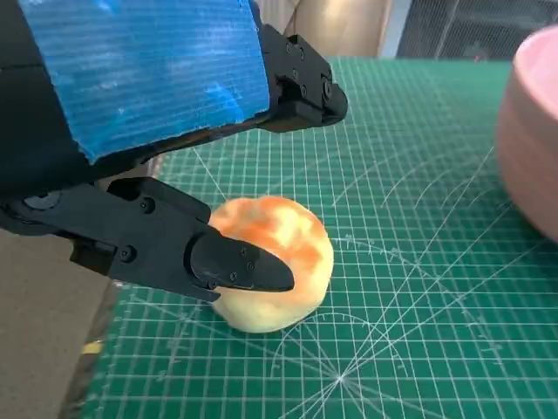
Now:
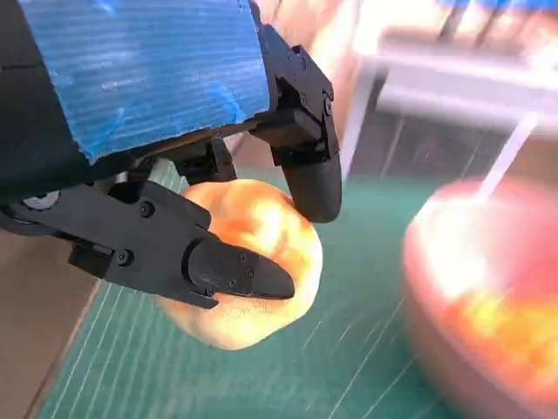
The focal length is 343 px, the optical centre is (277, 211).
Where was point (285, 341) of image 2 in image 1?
[361, 197]
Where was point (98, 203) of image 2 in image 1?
on the gripper
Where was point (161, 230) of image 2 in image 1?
on the gripper
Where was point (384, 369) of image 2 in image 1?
[474, 222]
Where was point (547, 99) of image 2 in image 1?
out of view
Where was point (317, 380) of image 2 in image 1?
[401, 231]
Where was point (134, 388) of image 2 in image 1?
hidden
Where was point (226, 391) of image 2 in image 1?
hidden
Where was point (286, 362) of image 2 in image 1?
[365, 216]
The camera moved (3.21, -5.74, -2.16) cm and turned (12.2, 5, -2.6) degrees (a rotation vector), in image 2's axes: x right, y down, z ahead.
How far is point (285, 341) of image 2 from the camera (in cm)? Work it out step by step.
Match in image 1: (361, 197)
Lens distortion: small
Without the rotation = (361, 197) rotated by (-12.2, -5, 2.6) degrees = (330, 273)
Shift in y = 273 - 341 = -68 px
Pixels from centre = 273 - 211 = 62 px
Depth = (focal length * move down - pixels from centre * move ahead) / shift = (343 * (-5.74) - 62 * (-2.16)) / (-68) = (-1968.82 - (-133.92)) / (-68) = -1834.9 / (-68) = 27.0 cm
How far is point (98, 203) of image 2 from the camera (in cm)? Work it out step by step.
Match in image 1: it moves with the camera, so can't triangulate
Depth: about 7.3 cm
